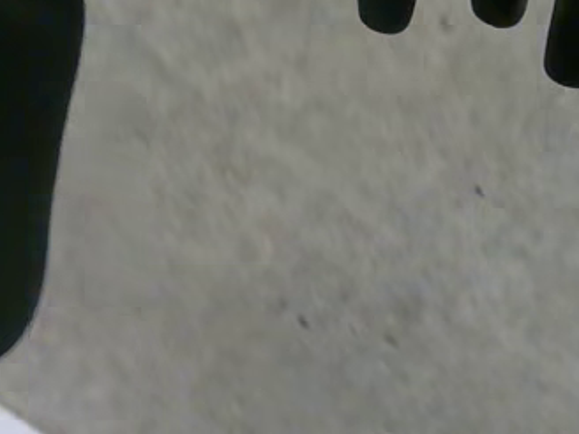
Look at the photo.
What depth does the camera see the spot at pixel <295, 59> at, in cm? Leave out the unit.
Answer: 55.1
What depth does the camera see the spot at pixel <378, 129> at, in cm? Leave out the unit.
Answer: 55.7
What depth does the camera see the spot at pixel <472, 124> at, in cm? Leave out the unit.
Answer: 55.5
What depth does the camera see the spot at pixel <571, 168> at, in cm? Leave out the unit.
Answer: 55.8
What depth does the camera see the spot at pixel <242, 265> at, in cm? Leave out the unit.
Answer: 57.1
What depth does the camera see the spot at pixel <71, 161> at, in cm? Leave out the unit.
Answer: 56.3
